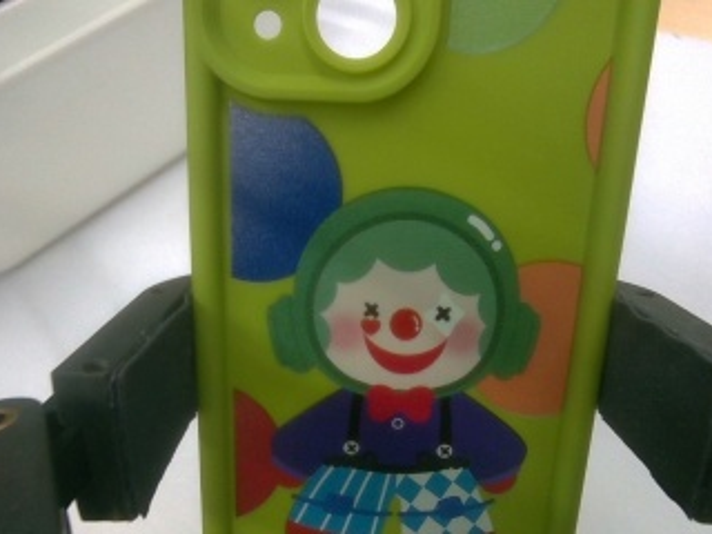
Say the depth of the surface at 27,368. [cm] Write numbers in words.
Twenty-four centimetres
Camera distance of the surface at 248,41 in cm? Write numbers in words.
Seven centimetres
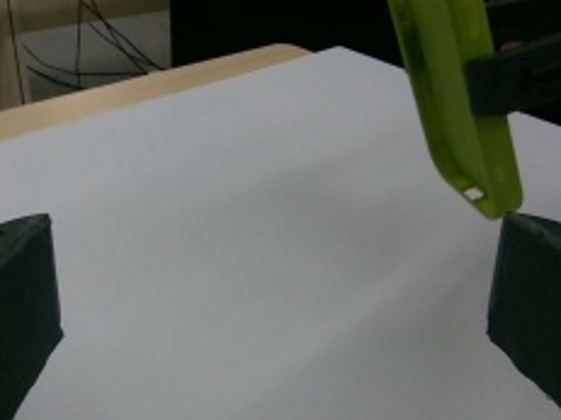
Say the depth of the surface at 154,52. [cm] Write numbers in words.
Two hundred thirty-seven centimetres
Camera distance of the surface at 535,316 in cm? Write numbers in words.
Nine centimetres
